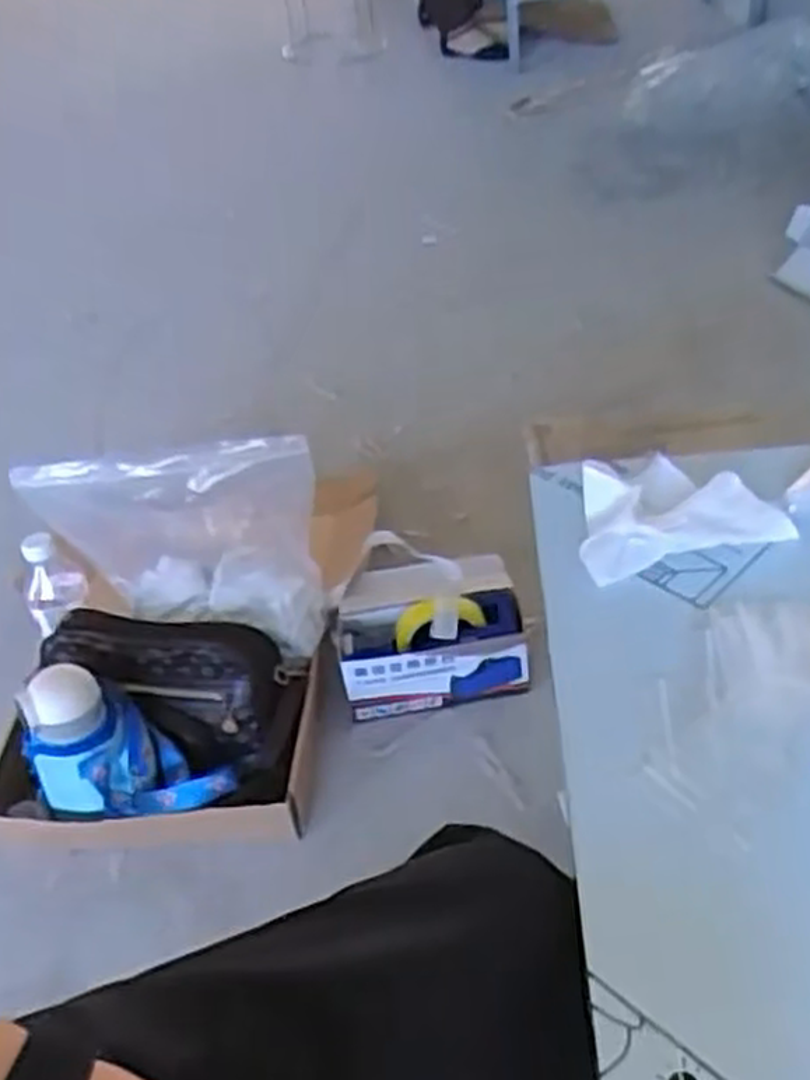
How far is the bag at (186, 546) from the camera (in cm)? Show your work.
Endpoints: (10, 483), (316, 483)
Physical span ≈ 32.8 cm
Apparent span = 316 - 10 = 306 px
Focal length ≈ 1000 px
Depth = focal length · physical span / apparent span = 1000 · 32.8 / 306 = 107.2 cm
